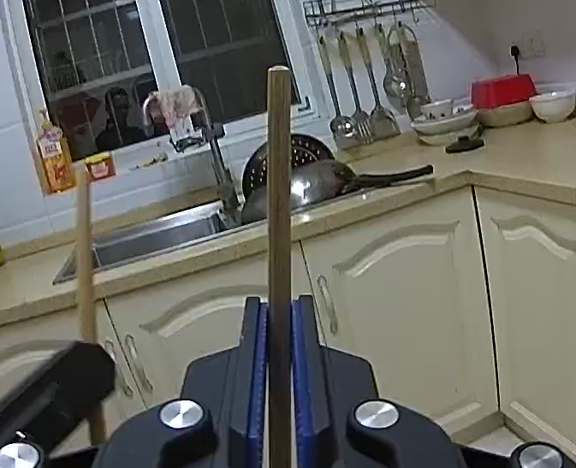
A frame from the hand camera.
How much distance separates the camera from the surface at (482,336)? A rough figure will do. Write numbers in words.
one hundred twenty-nine centimetres

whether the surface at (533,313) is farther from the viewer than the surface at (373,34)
no

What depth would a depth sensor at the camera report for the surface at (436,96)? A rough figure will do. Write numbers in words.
one hundred seventy-four centimetres

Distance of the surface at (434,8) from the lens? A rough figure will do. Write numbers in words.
one hundred sixty-seven centimetres

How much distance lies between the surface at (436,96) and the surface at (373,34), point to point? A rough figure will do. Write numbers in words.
thirty-one centimetres

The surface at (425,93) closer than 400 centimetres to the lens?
yes

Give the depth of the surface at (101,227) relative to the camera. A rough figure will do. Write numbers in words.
one hundred fifty-five centimetres

